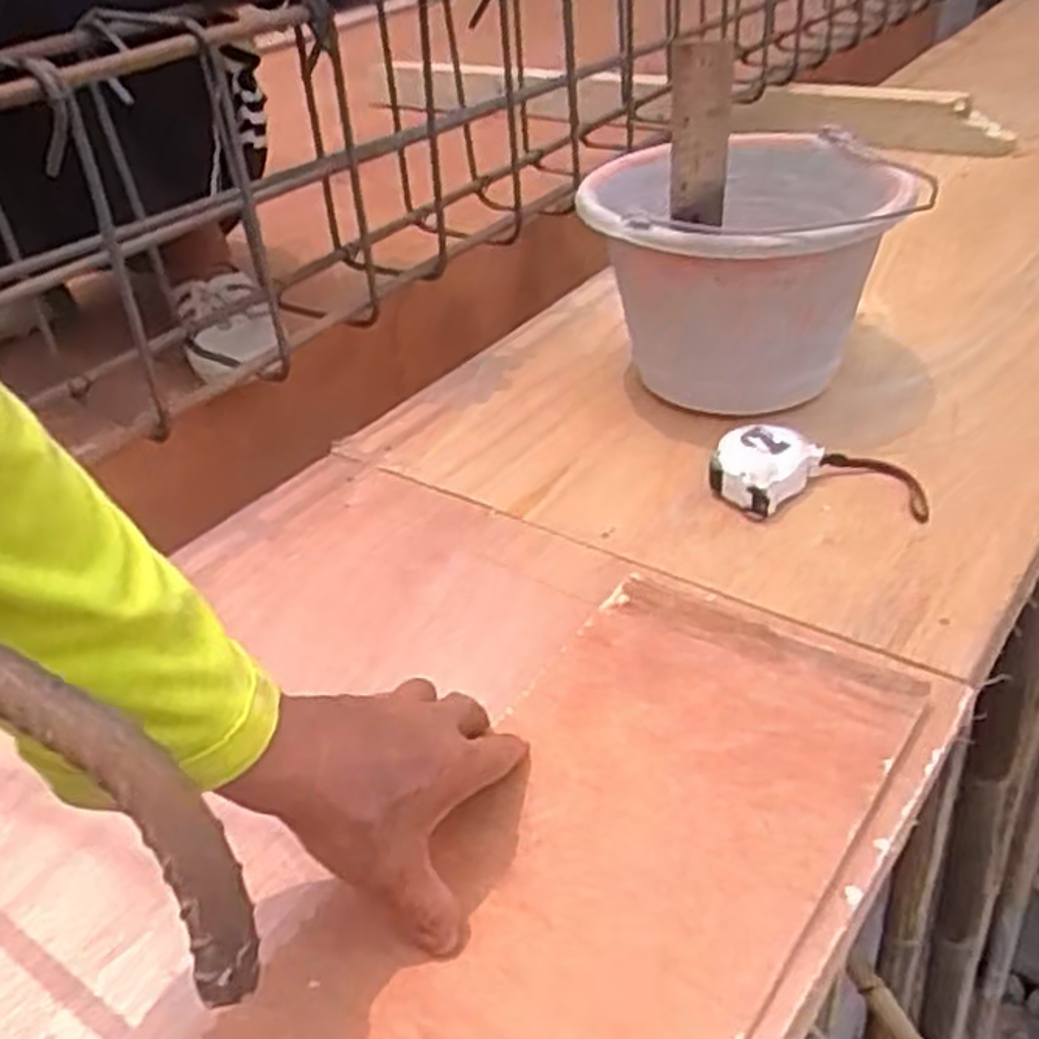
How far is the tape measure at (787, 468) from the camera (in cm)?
72.0
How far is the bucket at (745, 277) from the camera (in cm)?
80.9
